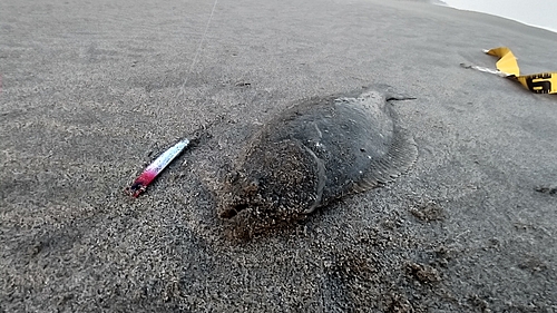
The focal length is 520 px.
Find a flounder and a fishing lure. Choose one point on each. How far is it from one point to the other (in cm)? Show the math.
Flounder: at (316, 158), depth ≈ 57.1 cm
Fishing lure: at (156, 168), depth ≈ 62.0 cm
Gap across the image ≈ 19.0 cm
Depth gap = 62.0 - 57.1 = 4.9 cm
Distance = √(gap across the image² + depth gap²) = √(19.0² + 4.9²) = 19.6 cm
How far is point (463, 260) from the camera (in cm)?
53.1
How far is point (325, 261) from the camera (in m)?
0.523
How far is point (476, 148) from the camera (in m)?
0.731
